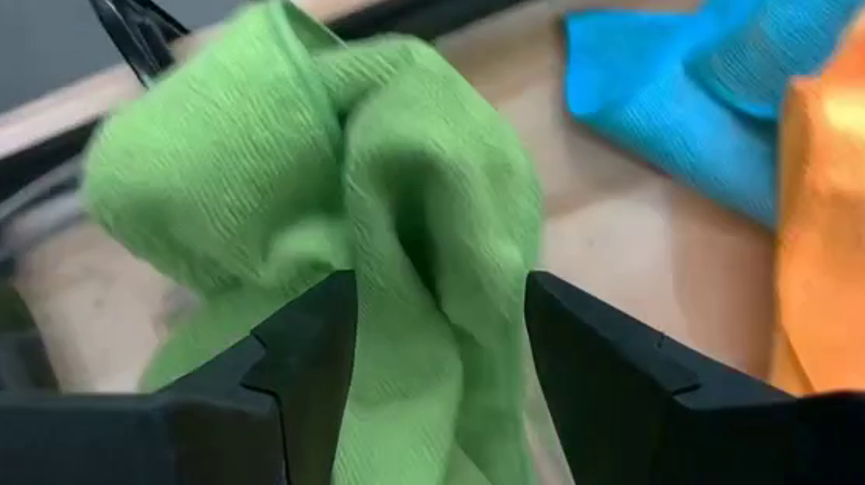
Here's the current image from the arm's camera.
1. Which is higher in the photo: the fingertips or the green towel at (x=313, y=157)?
the green towel at (x=313, y=157)
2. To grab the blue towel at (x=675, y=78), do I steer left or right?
right
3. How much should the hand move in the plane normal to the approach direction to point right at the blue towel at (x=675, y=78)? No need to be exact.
right 11 centimeters, up 4 centimeters
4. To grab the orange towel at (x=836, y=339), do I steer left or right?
right
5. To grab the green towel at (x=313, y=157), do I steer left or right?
left
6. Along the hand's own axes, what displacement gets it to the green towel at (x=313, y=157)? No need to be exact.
left 3 centimeters, up 2 centimeters, forward 4 centimeters
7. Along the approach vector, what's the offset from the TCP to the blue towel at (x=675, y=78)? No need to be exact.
12 centimeters
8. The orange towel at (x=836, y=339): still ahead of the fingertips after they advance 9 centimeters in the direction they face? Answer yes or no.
no
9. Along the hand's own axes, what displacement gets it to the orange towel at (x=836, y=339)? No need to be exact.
right 14 centimeters, down 5 centimeters, forward 5 centimeters
